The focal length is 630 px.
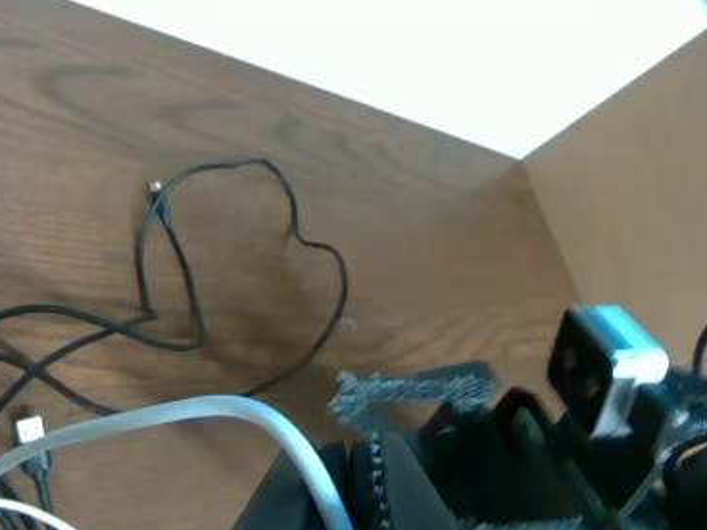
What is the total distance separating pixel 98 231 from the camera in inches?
17.85

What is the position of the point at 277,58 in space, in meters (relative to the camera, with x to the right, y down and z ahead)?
(-0.084, -0.229, 0.684)

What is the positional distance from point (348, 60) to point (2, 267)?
1.513 ft

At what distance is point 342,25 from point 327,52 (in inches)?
1.59

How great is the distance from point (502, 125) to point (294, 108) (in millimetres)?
398

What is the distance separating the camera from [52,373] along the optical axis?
38.6 centimetres

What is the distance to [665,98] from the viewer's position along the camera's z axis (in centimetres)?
90.8

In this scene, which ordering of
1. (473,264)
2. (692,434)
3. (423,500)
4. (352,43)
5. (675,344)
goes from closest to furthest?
1. (423,500)
2. (692,434)
3. (352,43)
4. (473,264)
5. (675,344)

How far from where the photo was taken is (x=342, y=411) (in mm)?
278

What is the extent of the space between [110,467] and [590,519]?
282 mm

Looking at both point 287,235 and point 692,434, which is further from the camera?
point 287,235

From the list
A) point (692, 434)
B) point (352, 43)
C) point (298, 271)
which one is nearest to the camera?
point (692, 434)

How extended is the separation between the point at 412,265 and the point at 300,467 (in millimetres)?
638

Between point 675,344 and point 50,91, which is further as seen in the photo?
point 675,344

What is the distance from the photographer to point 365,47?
70.9cm

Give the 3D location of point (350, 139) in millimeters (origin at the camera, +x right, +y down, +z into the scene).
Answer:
(-4, -151, 747)

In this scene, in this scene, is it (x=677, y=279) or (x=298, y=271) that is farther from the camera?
(x=677, y=279)

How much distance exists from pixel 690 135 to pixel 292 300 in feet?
2.172

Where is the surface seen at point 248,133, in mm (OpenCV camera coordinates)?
(-105, -132, 622)

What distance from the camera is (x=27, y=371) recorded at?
1.232ft

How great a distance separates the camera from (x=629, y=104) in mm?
947

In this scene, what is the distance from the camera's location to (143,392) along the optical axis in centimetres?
42.1

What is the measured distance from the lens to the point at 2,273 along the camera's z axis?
0.392 meters
